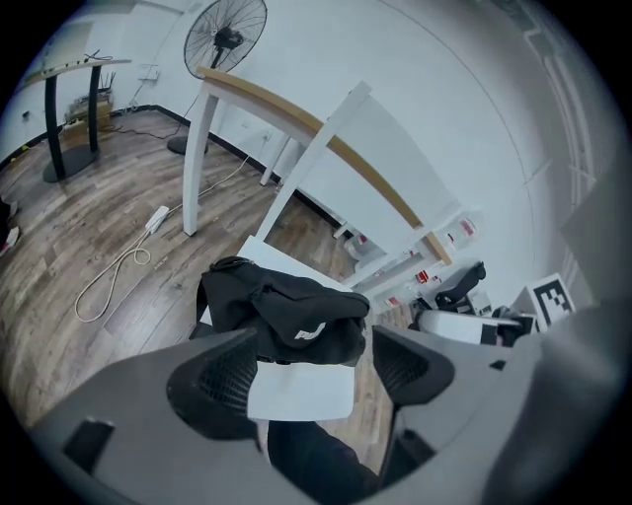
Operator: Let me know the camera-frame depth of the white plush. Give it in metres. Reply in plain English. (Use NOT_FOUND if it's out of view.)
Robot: NOT_FOUND
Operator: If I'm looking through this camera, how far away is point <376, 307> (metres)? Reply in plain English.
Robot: The camera's distance to point <376, 307> comes out to 1.291 m.
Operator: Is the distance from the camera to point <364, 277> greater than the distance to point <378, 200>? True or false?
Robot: True
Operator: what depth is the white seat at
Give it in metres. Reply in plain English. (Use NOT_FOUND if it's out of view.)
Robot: Looking through the camera, the white seat is about 0.259 m away.
